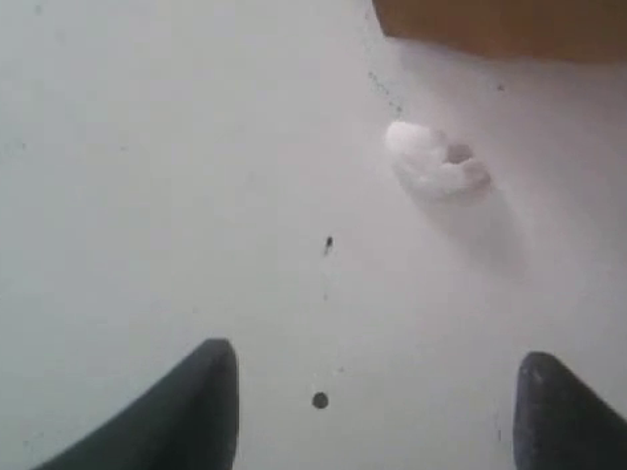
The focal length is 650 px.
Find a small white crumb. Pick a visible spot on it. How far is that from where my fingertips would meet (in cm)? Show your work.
Where the fingertips would meet: at (378, 394), depth ≈ 12.0 cm
Small white crumb: at (435, 166), depth ≈ 17.9 cm
Ahead = object depth − fingertip depth = 17.9 − 12.0 = 5.9 cm
Right of the fingertips ≈ 1.5 cm
Down from the fingertips ≈ -4.7 cm
Straight-line distance = √(ahead² + right² + down²) = √(5.9² + 1.5² + (-4.7)²) = 7.7 cm
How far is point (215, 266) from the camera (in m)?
0.172
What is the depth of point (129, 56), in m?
0.172
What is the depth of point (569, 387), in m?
0.102
